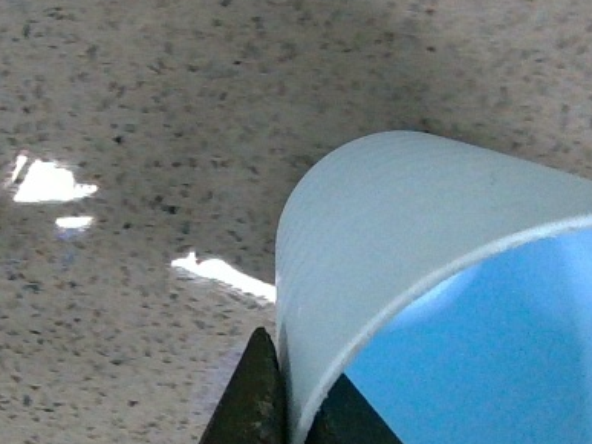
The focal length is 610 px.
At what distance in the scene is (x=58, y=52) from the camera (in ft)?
0.467

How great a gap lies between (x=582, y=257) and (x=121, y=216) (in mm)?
107

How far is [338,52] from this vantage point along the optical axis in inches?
6.27

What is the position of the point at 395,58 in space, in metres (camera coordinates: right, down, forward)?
(0.025, -0.042, 0.163)

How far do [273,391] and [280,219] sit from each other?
85 mm

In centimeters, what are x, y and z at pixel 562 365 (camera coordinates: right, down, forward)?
(5.6, 3.1, 13.7)

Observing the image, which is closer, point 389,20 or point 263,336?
point 263,336

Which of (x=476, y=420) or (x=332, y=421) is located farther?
(x=476, y=420)

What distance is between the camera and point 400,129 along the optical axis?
168mm

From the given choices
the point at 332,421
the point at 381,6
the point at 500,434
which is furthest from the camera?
the point at 381,6

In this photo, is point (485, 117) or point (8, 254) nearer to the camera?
point (8, 254)

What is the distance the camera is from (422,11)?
162 millimetres

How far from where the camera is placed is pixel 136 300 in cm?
16.1

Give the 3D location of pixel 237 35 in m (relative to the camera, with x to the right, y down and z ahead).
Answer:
(-0.015, -0.046, 0.152)

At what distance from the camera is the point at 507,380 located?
0.467ft

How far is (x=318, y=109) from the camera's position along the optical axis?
161 millimetres

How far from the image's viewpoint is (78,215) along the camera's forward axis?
0.498ft

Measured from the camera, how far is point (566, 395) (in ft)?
0.434

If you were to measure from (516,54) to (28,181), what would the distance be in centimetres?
13.2

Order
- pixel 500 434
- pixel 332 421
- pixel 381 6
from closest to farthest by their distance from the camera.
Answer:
pixel 332 421, pixel 500 434, pixel 381 6

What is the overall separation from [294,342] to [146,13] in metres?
0.096

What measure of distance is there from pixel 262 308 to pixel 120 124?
2.47 inches

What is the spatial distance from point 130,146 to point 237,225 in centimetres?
3.5
